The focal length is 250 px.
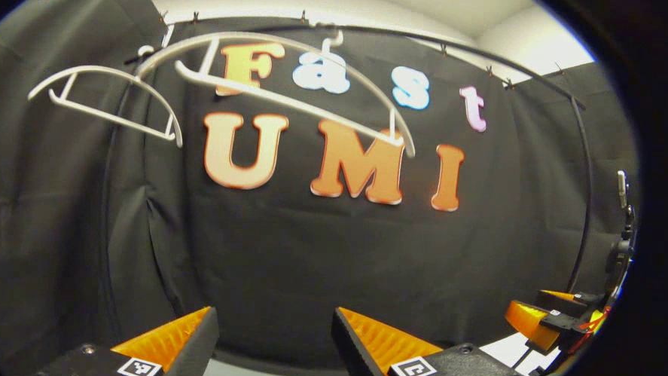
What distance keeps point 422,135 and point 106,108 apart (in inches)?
45.53

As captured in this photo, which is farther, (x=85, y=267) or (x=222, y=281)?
(x=222, y=281)

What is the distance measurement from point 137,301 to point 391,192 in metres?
1.127

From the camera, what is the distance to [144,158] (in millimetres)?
723

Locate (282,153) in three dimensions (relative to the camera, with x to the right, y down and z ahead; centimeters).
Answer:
(-18.4, -14.4, 84.6)

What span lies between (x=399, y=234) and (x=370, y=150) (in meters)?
0.377

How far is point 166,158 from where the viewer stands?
0.765 metres

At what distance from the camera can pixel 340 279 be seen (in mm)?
894

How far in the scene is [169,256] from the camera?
794 millimetres

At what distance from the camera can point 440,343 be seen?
82.5 cm

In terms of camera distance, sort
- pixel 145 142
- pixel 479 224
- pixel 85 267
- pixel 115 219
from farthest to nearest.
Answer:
pixel 479 224 > pixel 145 142 > pixel 115 219 > pixel 85 267

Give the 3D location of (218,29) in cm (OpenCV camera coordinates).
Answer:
(-46.1, -85.2, 78.9)

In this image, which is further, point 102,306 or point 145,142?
point 145,142

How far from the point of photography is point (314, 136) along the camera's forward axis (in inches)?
33.82

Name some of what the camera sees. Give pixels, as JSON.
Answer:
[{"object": "black rail", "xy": [459, 48]}]

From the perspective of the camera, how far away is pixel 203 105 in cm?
79.5

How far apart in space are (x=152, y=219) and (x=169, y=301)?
0.475m

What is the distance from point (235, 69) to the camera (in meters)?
0.800
